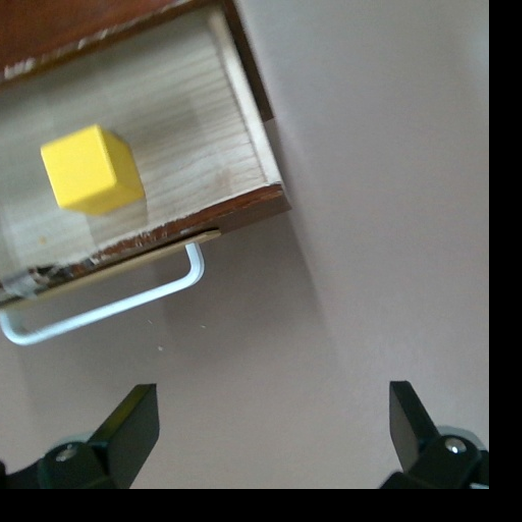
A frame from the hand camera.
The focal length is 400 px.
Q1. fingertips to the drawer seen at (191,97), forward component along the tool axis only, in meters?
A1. Roughly 0.198 m ahead of the tips.

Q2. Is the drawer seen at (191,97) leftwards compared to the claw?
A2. yes

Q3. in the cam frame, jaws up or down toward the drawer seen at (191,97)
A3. Go up to aim at the drawer seen at (191,97).

